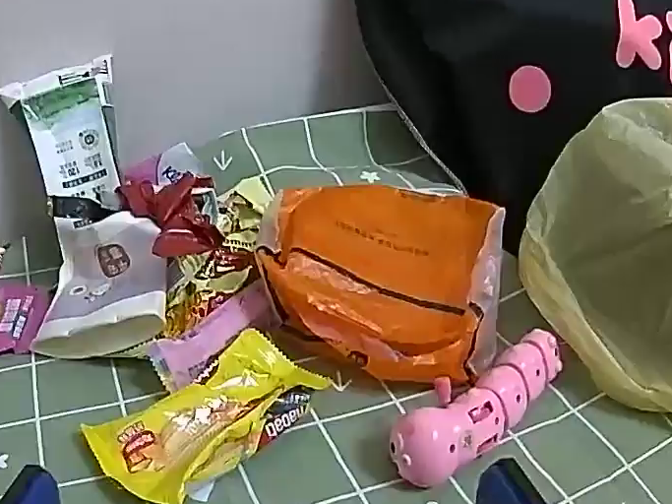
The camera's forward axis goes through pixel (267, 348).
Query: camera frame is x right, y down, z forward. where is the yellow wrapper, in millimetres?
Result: [-33, 54, 294]
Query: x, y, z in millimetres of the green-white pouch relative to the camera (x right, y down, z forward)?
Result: [-132, -125, 383]
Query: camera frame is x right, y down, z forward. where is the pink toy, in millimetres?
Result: [105, 45, 282]
